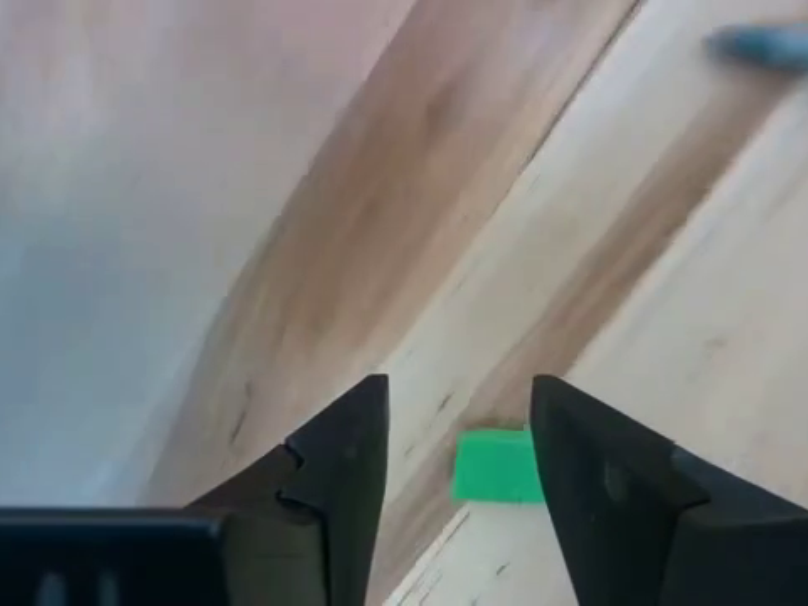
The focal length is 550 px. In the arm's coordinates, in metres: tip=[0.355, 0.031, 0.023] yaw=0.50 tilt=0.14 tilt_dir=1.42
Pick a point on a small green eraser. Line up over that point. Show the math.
Small green eraser: pixel (495, 473)
Going straight down, the gripper lands at: (445, 346)
Error right in the picture ~ 0.013 m
Error up in the picture ~ -0.034 m
Picture right, in the arm's axes = (cos(yaw), sin(yaw)) = (cos(0.50), sin(0.50)) = (0.878, 0.479)
Picture up, in the arm's axes = (-sin(yaw), cos(yaw)) = (-0.479, 0.878)
Move = error right * picture right + error up * picture up = 0.013 * (0.878, 0.479) + (-0.034) * (-0.479, 0.878) = (0.028, -0.024) m
New position = tip + move = (0.355, 0.031) + (0.028, -0.024) = (0.383, 0.007) m
Distance to move = sqrt(0.028**2 + (-0.024)**2) = 0.037 m
Lined up before moving (within 0.02 m)? 0.037 >= 0.02, so no
